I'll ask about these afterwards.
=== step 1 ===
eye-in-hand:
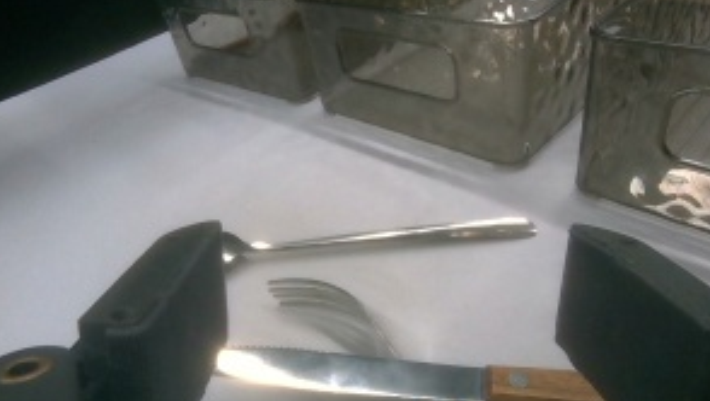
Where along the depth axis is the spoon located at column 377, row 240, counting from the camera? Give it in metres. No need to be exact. The distance between the camera and the spoon located at column 377, row 240 comes out to 0.25 meters.
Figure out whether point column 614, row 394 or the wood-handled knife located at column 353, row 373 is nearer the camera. When the wood-handled knife located at column 353, row 373 and point column 614, row 394 are compared by distance to the camera, the closer is point column 614, row 394.
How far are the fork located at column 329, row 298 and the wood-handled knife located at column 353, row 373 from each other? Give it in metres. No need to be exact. Between the fork located at column 329, row 298 and the wood-handled knife located at column 353, row 373, the distance is 0.05 meters.
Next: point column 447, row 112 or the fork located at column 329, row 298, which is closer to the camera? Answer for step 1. Checking point column 447, row 112 against the fork located at column 329, row 298, the one with less depth is the fork located at column 329, row 298.
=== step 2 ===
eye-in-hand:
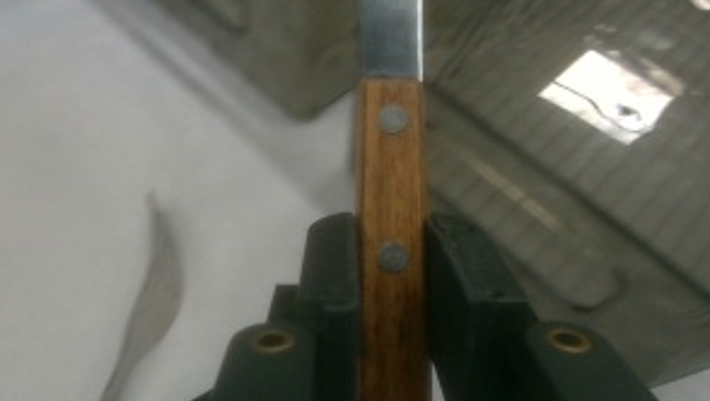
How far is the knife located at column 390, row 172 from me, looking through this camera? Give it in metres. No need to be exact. The depth of the knife located at column 390, row 172 is 0.09 meters.
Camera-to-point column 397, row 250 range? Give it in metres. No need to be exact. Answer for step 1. The camera is separated from point column 397, row 250 by 0.24 meters.
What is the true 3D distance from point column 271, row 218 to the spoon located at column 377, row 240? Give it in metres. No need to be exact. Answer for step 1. Point column 271, row 218 and the spoon located at column 377, row 240 sit about 0.06 meters from each other.
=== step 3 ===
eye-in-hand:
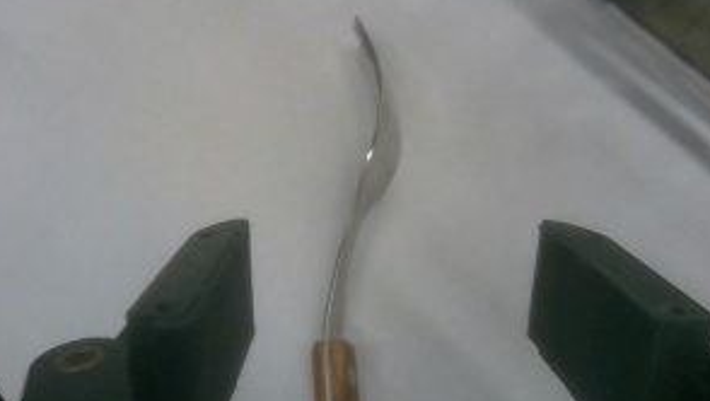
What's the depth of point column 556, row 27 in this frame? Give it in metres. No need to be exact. As far as I can tell, point column 556, row 27 is 0.19 meters from the camera.
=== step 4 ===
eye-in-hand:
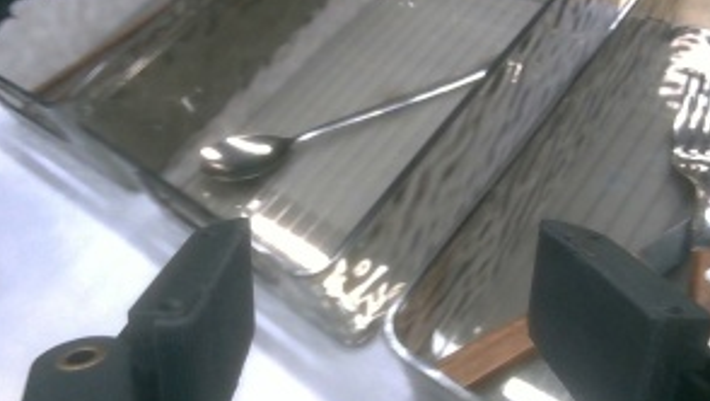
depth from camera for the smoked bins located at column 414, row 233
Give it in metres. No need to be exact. Relative to the camera, the smoked bins located at column 414, row 233 sit at a depth of 0.21 meters.
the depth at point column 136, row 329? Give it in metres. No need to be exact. Along the camera's viewing axis, point column 136, row 329 is 0.07 meters out.
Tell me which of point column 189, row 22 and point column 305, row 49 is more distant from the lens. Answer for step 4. Out of point column 189, row 22 and point column 305, row 49, the one further from the camera is point column 305, row 49.
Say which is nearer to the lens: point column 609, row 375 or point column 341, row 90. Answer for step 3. Depth-wise, of point column 609, row 375 and point column 341, row 90, the nearer is point column 609, row 375.
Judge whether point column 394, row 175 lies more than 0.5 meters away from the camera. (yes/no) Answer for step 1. No.
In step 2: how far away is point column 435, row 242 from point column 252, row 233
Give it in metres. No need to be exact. The distance of point column 252, row 233 from point column 435, row 242 is about 0.15 meters.
